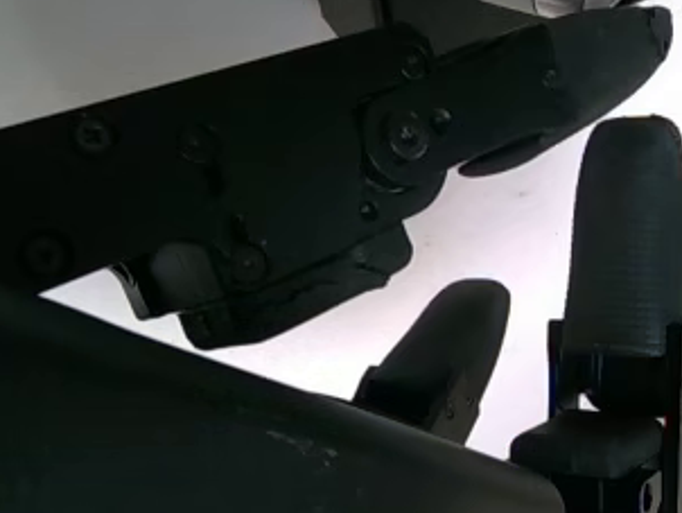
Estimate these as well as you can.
In this picture, how far from the camera is the spot at pixel 23,105? Tell me briefly.
About 0.20 m from the camera.
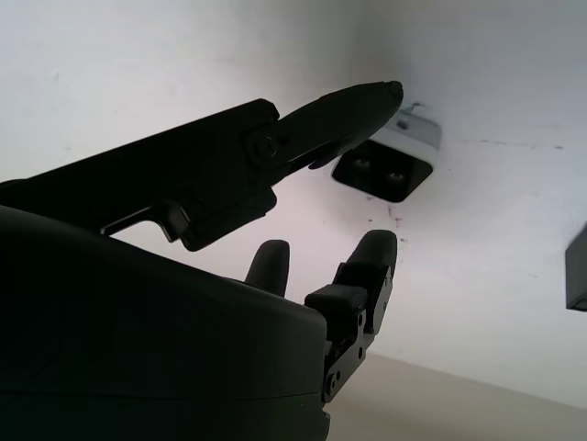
In this picture, how far from the camera is the spot at pixel 93,57? Tell me briefly.
About 0.20 m from the camera.
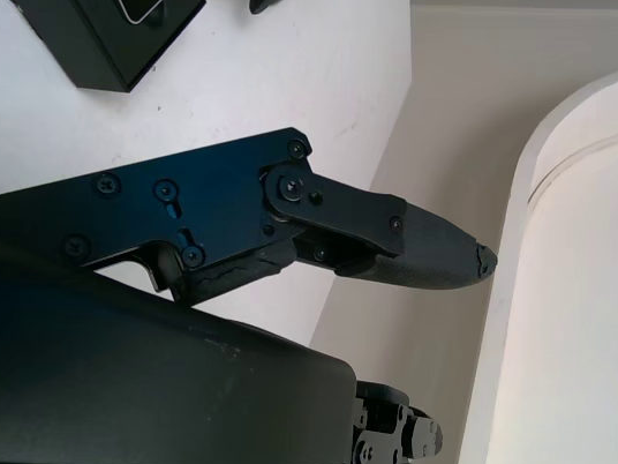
In this picture, how far from the camera is the spot at pixel 535,154? Tell me briefly.
About 1.00 m from the camera.
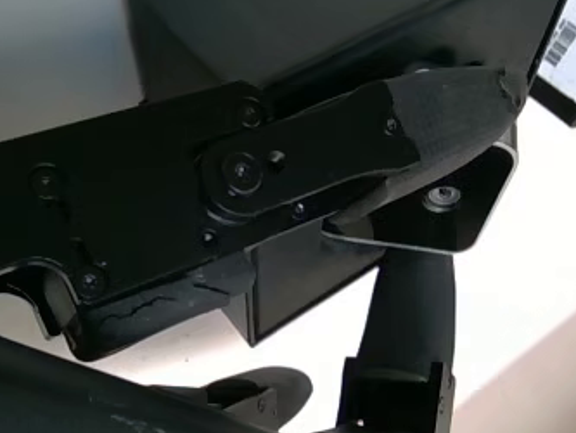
In this picture, how far from the camera is the spot at pixel 281,252? Tell me briefly.
About 0.14 m from the camera.
